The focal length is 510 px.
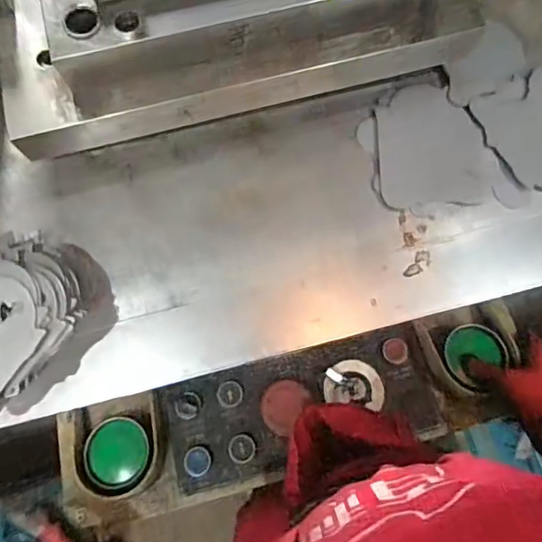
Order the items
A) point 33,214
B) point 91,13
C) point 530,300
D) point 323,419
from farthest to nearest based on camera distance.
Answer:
point 530,300
point 33,214
point 323,419
point 91,13

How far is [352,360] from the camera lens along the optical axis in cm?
62.1

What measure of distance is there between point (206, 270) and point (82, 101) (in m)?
0.213

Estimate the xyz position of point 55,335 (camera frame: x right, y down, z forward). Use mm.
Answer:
(-189, 54, 451)

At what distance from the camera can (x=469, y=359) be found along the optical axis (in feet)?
1.918

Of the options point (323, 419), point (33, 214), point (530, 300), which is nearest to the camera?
point (323, 419)

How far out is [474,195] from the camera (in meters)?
0.577

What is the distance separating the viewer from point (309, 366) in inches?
24.56

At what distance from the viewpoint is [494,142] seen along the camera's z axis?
1.912 feet

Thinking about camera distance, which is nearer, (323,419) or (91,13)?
(91,13)

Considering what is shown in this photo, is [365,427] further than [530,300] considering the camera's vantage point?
No

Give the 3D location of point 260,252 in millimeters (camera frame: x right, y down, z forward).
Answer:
(-12, -22, 557)

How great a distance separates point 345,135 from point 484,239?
7.64 inches

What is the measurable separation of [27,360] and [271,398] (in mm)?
261

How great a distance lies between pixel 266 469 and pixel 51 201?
38.1 cm

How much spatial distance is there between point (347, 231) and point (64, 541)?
0.408 metres

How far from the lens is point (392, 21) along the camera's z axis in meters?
0.448

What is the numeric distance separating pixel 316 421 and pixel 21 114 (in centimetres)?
38.7

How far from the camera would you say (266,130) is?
0.577 metres

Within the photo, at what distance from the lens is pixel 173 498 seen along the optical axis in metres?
0.578

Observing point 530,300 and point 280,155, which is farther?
point 530,300

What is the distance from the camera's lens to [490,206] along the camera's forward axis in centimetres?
57.8

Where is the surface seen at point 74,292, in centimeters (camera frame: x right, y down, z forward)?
(-18.2, 1.8, 47.4)
